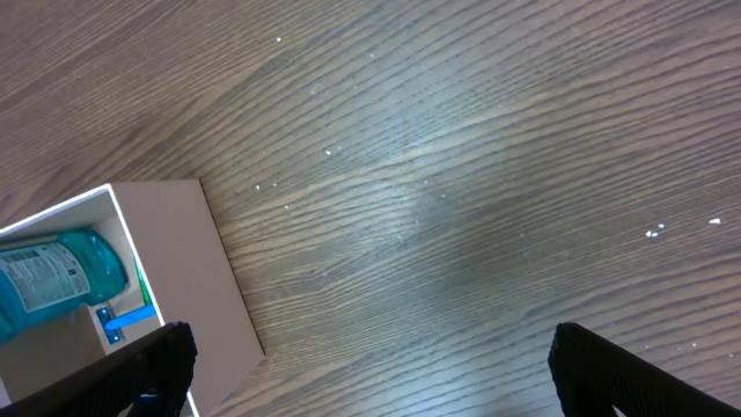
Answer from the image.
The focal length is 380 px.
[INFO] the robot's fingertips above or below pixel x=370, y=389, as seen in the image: above
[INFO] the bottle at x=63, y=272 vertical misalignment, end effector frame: 4.8 inches down
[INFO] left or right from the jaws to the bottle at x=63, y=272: left
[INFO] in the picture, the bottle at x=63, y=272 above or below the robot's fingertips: above
